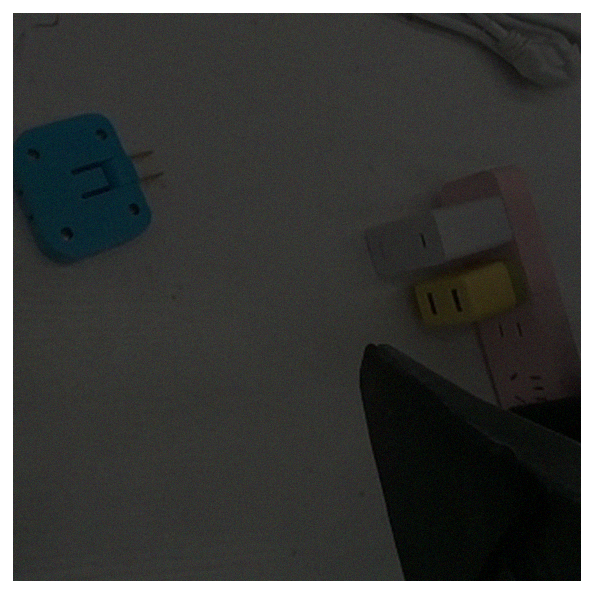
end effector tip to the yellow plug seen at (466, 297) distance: 262 mm
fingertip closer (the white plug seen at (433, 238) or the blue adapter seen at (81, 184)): the blue adapter
